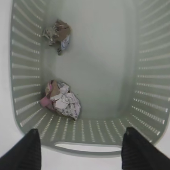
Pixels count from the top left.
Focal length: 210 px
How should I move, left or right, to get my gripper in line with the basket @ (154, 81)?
Right.
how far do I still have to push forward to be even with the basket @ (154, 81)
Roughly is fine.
0.12 meters.
